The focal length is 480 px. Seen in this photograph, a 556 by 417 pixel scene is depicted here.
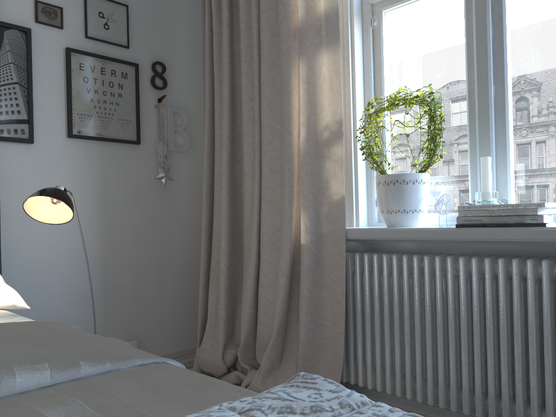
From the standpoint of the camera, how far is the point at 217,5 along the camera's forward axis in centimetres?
241

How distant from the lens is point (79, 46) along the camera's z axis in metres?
2.27

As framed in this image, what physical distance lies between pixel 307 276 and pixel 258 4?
1.26 m

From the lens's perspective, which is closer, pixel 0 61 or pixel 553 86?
pixel 553 86

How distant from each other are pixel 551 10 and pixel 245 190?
1.38 metres

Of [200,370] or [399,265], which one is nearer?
[399,265]

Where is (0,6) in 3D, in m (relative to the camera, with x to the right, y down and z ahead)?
(-1.17, -0.89, 2.03)

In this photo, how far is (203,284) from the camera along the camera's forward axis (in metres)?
2.37

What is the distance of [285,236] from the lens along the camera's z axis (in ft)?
6.57

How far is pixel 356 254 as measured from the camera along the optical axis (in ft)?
6.41

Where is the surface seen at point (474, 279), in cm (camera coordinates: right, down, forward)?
(66, 21, 162)

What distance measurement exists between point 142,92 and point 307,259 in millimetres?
1283

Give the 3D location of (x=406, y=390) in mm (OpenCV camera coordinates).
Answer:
(483, 650, 1805)

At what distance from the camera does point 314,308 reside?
1985 millimetres

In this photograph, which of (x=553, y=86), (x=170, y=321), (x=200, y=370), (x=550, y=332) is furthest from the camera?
(x=170, y=321)

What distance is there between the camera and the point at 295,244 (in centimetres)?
207

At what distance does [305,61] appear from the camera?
198 cm

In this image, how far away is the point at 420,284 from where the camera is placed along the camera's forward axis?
1797 millimetres

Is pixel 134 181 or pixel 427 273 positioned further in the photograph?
pixel 134 181

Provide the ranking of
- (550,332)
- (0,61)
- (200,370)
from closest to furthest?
1. (550,332)
2. (0,61)
3. (200,370)

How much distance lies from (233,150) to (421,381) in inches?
51.5

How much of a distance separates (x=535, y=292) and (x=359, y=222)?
0.79m

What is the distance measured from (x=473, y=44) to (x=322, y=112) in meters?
0.63
